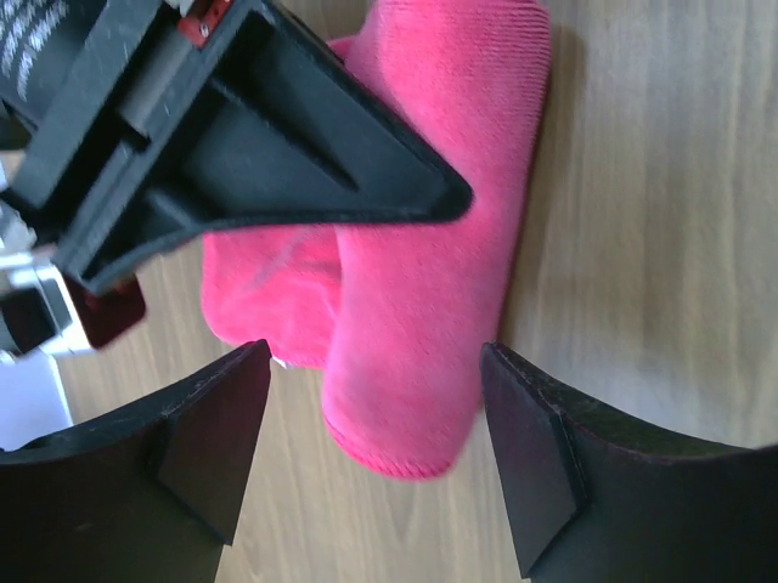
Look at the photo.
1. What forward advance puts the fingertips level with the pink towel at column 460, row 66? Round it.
For the fingertips to be even with the pink towel at column 460, row 66, the arm must advance 6 cm.
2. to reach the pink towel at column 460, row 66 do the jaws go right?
yep
